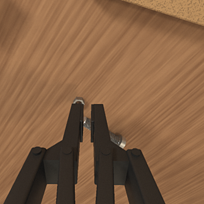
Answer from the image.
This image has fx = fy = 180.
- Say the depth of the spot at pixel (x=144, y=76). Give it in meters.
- The camera is 0.161 m from the spot at pixel (x=144, y=76).
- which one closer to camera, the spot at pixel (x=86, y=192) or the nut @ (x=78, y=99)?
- The nut @ (x=78, y=99) is closer.
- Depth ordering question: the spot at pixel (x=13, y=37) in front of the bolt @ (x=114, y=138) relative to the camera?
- Yep
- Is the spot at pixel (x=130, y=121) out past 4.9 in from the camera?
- Yep
